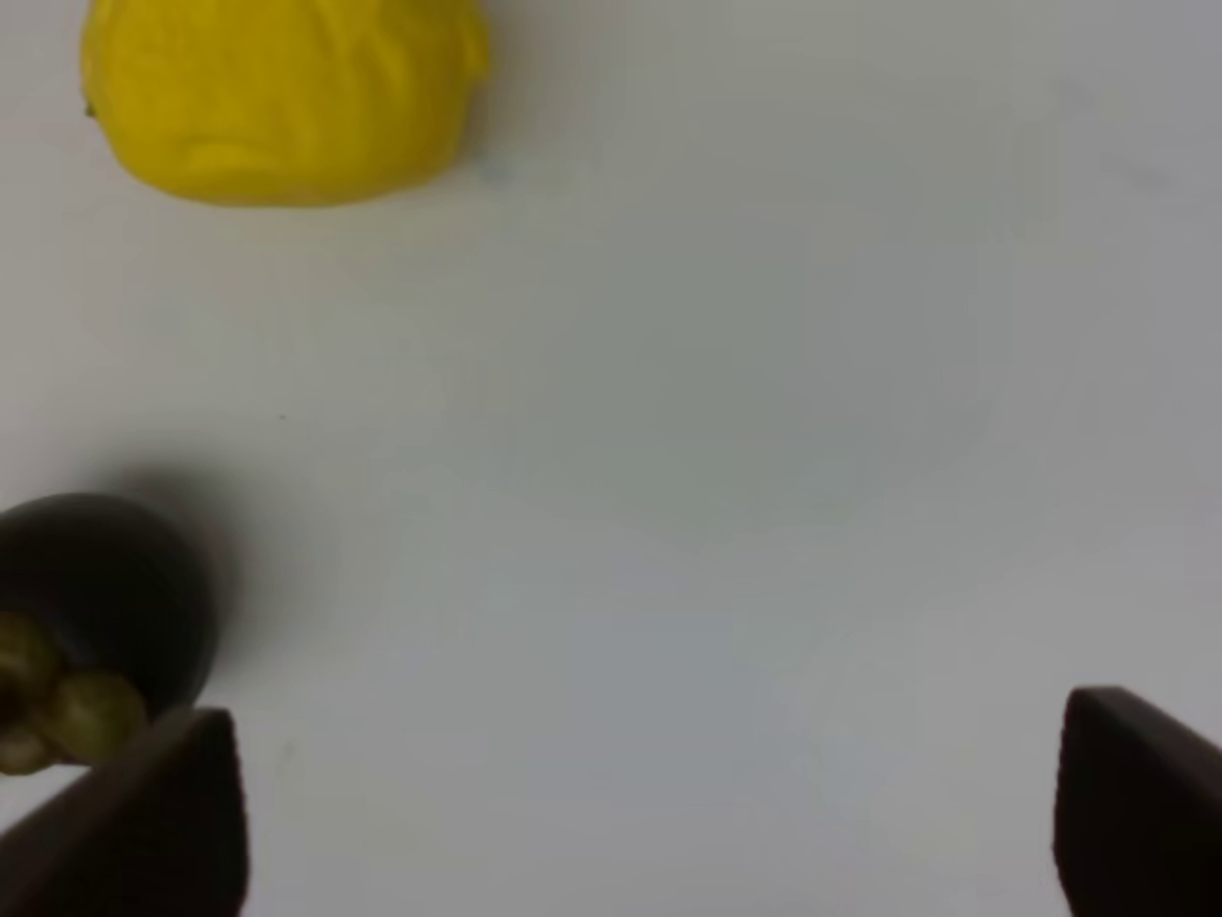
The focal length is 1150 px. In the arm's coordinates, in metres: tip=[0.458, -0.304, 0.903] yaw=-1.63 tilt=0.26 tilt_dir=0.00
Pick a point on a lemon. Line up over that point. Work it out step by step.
Lemon: at (283, 98)
Going straight down, the gripper lands at: (634, 489)
Error right in the picture ~ -0.074 m
Error up in the picture ~ 0.091 m
Picture right, in the arm's axes = (cos(yaw), sin(yaw)) = (cos(-1.63), sin(-1.63)) = (-0.059, -0.998)
Picture up, in the arm's axes = (-sin(yaw), cos(yaw)) = (0.998, -0.059)
Move = error right * picture right + error up * picture up = -0.074 * (-0.059, -0.998) + 0.091 * (0.998, -0.059) = (0.095, 0.068) m
Target = tip + move = (0.458, -0.304) + (0.095, 0.068) = (0.553, -0.236) m
Distance to move = sqrt(0.095**2 + 0.068**2) = 0.117 m
Lined up already (within 0.02 m)? 0.117 >= 0.02, so no
